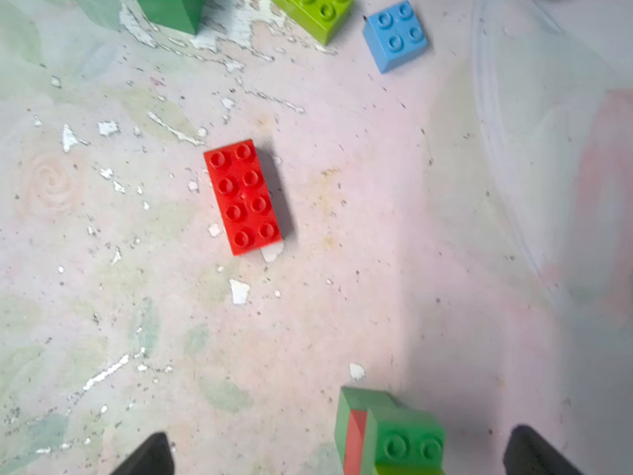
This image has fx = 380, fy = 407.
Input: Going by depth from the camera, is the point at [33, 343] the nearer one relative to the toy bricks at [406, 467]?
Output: No
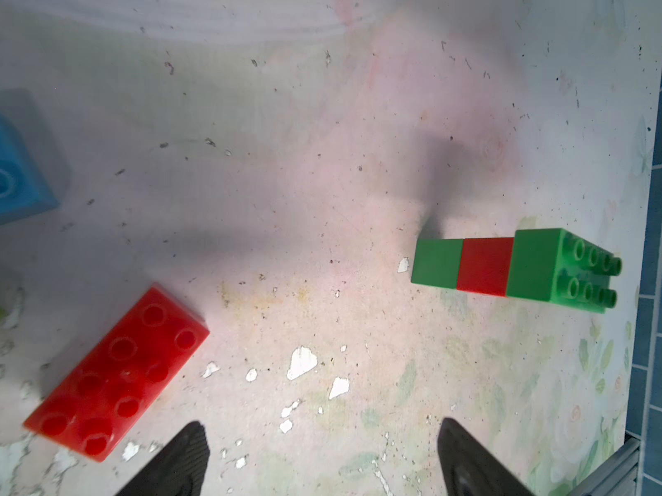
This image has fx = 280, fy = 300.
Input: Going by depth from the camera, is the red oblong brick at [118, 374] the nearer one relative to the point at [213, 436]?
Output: Yes
